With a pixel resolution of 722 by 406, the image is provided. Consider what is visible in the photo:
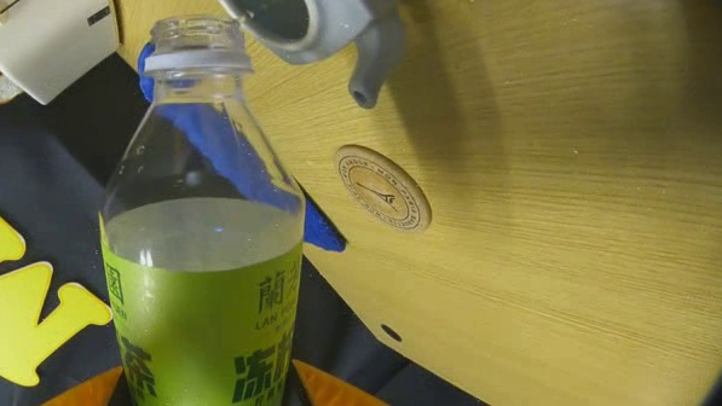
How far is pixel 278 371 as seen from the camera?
0.339 feet

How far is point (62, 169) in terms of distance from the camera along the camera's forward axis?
42.2 cm

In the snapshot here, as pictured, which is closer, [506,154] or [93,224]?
[506,154]

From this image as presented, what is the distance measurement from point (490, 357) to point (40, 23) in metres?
0.667

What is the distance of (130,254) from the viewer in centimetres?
7.4

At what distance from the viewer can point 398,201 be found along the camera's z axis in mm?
346

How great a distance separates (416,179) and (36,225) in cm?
51.6

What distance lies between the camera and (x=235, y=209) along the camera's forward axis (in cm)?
8.2

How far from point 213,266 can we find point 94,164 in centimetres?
51.2

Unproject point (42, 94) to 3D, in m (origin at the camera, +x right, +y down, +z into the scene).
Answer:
(-0.364, -0.159, 0.329)

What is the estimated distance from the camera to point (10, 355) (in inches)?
15.47

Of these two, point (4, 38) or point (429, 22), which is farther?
point (4, 38)

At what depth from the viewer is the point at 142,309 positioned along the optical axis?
0.250 ft

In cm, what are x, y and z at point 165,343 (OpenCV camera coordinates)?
(-4.4, 3.9, 7.8)

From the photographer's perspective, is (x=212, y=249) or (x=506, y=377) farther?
(x=506, y=377)

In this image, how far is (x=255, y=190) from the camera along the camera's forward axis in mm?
87

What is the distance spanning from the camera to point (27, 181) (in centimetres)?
39.3

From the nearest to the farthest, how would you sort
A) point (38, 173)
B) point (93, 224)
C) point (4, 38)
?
point (4, 38)
point (38, 173)
point (93, 224)

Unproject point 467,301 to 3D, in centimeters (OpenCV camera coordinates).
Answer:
(12.5, 11.6, 40.6)

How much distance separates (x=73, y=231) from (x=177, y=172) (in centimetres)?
52.4

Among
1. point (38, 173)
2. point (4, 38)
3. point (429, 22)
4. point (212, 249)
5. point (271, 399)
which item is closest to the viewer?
point (212, 249)

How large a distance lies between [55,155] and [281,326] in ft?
1.722
